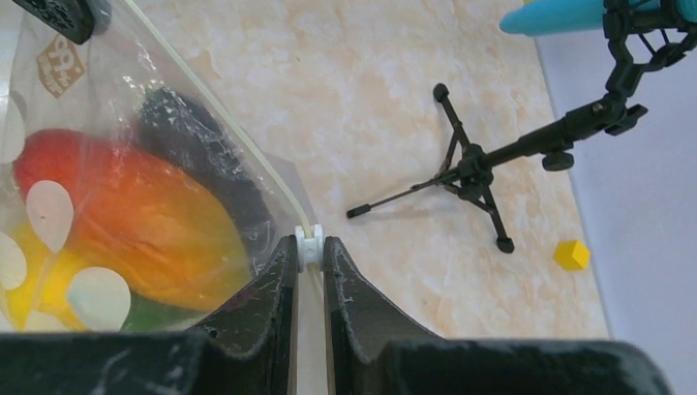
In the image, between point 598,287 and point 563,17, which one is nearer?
point 563,17

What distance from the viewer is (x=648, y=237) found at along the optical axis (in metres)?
0.546

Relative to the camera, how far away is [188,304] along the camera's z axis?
0.175m

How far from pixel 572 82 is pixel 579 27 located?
291 millimetres

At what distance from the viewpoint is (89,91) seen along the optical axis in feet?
0.512

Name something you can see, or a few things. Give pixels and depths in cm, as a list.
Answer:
- small white slider [308,240]: 13.7 cm

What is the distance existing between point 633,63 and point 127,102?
1.035 ft

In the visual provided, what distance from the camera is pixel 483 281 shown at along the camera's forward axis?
1.566ft

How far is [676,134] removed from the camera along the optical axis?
0.516 metres

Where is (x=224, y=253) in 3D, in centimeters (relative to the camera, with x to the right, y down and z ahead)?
(-4.8, 2.2, 17.1)

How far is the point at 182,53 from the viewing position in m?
0.375

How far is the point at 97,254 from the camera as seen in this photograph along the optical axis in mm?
171

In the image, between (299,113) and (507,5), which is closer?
(299,113)

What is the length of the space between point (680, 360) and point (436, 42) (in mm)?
456

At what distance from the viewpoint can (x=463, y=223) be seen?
48.3 centimetres

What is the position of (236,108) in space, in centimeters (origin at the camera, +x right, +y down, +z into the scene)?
(-9.9, -7.9, 38.7)

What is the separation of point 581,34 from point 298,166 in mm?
452

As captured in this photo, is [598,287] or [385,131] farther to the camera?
[598,287]
